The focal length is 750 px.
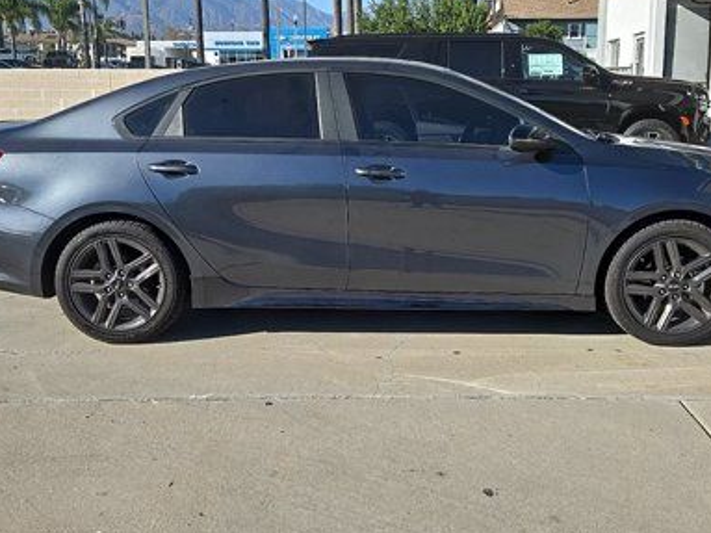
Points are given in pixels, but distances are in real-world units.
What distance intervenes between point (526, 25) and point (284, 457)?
123ft

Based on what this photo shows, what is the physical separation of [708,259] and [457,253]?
54.6 inches

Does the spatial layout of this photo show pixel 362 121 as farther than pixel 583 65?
No

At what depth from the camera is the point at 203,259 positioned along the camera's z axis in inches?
167

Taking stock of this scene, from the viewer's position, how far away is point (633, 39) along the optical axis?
19.1m

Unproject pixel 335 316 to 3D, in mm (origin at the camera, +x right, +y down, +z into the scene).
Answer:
(-126, 313, 4778)

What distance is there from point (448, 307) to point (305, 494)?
5.43 feet

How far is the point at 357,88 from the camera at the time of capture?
421 centimetres

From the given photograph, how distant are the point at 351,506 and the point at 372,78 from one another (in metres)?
2.42

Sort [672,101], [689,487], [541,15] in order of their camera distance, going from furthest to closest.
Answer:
1. [541,15]
2. [672,101]
3. [689,487]

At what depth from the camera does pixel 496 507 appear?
2.73 metres

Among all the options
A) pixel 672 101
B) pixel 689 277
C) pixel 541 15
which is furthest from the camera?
pixel 541 15

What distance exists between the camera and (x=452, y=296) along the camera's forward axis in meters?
4.18

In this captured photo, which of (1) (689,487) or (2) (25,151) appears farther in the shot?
(2) (25,151)

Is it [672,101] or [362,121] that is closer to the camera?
[362,121]

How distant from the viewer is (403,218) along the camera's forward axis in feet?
13.3

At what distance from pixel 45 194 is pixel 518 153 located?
2.65 meters

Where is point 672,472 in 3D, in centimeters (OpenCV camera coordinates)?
(123, 80, 292)

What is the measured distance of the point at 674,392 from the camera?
3604 millimetres

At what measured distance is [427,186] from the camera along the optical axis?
4.02 metres

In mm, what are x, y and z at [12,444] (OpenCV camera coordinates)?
(-1447, 747, 3269)

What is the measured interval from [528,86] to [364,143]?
674cm

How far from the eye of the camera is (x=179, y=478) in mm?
2963
